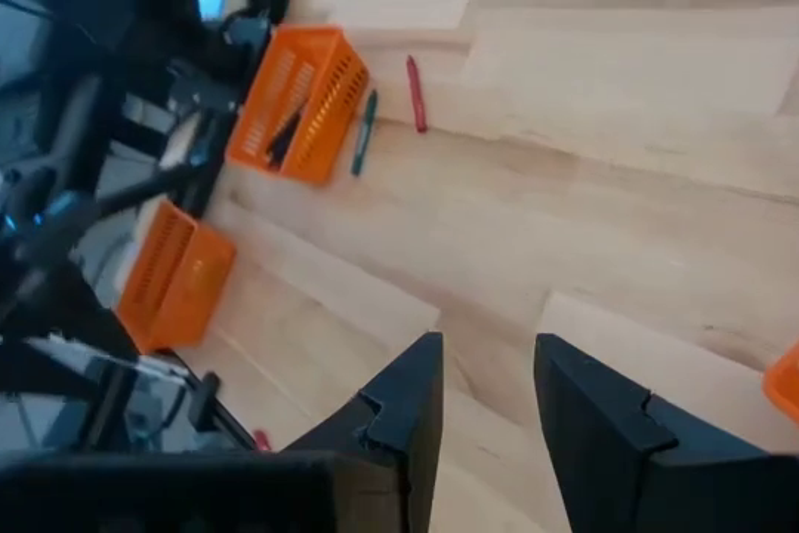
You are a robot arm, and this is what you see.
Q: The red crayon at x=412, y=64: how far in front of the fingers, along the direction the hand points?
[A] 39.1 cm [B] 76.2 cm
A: [A]
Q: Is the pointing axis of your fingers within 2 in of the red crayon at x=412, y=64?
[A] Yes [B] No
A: [B]
